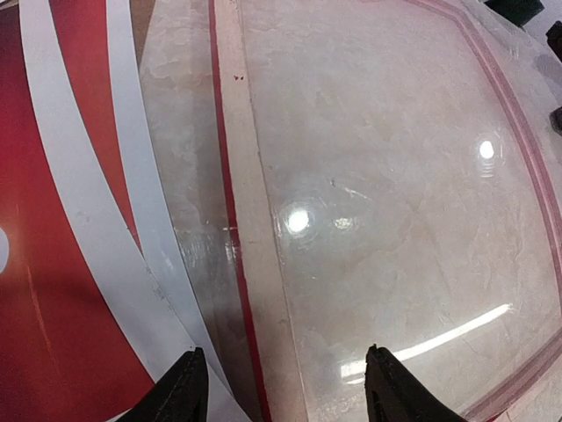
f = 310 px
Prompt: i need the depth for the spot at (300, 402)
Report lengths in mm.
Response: Around 119 mm

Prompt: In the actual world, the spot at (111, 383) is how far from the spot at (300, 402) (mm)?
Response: Around 84 mm

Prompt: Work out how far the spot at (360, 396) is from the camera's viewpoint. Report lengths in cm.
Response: Around 14.1 cm

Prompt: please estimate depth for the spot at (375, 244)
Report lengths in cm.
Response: Around 17.1 cm

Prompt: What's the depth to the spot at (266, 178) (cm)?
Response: Around 16.2 cm

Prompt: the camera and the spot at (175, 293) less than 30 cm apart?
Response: Yep

